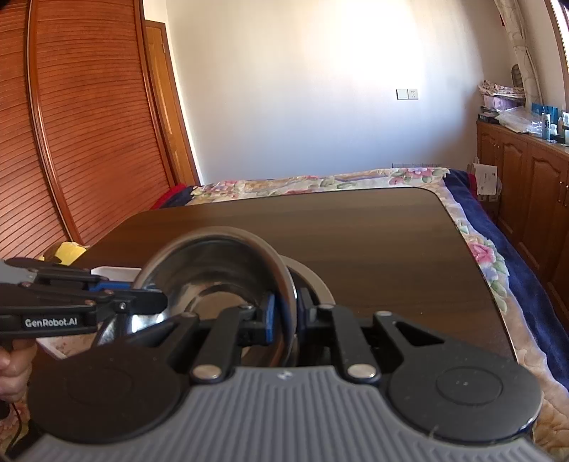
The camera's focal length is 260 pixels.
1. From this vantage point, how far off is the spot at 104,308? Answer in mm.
From where the picture was taken, the spot at 104,308 is about 133 mm away.
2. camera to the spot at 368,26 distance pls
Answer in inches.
The depth of the spot at 368,26 is 55.1 in.
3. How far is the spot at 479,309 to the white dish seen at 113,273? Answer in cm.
The distance of the spot at 479,309 from the white dish seen at 113,273 is about 38.9 cm.
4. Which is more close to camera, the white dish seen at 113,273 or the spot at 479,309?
The nearer to the camera, of the white dish seen at 113,273 and the spot at 479,309, is the spot at 479,309.
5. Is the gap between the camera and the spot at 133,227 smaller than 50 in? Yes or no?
Yes
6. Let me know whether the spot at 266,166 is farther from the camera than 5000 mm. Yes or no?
No
